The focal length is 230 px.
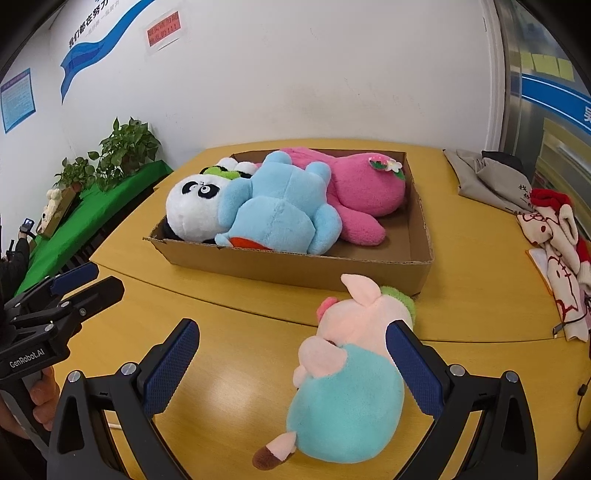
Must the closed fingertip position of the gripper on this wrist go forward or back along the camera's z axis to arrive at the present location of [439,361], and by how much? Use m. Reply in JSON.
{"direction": "back", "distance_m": 0.061}

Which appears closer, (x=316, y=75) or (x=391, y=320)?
(x=391, y=320)

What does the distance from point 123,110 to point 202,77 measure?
2.175ft

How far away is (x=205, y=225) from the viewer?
319mm

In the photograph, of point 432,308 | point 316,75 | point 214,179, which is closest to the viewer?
point 432,308

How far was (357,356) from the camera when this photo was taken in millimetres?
151

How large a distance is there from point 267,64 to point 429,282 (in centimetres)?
89.2

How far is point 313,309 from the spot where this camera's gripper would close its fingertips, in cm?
16.5

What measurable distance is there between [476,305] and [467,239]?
0.15 meters

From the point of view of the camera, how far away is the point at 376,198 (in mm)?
336

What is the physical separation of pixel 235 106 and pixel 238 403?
1.01 m

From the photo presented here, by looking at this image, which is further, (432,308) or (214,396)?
(432,308)

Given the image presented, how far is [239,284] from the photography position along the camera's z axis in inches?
13.27

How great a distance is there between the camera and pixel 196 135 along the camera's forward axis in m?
0.93

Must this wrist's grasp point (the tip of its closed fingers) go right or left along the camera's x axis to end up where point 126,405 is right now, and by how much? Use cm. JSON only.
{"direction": "left", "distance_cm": 5.3}

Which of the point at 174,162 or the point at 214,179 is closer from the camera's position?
the point at 214,179

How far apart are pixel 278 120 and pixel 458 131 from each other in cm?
72.6

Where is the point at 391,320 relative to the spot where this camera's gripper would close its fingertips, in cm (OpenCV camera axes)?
(8.1, 1.8, 4.1)

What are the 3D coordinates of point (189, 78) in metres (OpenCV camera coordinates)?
(-0.465, -0.800, 0.713)

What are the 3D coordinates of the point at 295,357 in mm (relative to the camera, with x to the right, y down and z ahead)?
(3, 119, 245)

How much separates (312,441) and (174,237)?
0.36m

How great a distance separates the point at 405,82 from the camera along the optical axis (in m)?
0.55

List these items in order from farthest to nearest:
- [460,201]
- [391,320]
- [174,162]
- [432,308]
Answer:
1. [174,162]
2. [460,201]
3. [432,308]
4. [391,320]

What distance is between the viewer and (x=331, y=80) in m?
0.64

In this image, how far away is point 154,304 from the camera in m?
0.33

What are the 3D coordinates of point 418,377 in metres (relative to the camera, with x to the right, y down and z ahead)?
(0.050, 0.049, 0.070)

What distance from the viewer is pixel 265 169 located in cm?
32.5
